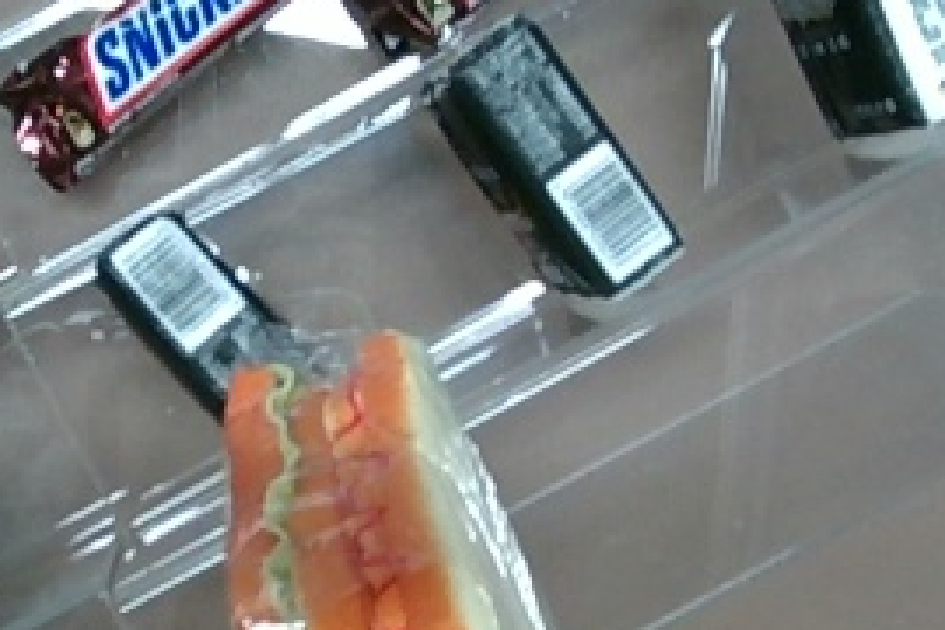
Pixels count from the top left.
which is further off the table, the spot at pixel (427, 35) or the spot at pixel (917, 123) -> The spot at pixel (917, 123).
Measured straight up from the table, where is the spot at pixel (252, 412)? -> 16.8 cm.
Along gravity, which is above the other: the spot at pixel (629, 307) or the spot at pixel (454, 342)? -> The spot at pixel (629, 307).
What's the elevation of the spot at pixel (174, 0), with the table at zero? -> 4.5 cm.
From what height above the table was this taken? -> 48.5 cm.
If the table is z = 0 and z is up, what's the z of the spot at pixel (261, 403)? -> 16.7 cm.
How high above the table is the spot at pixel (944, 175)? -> 14.7 cm.
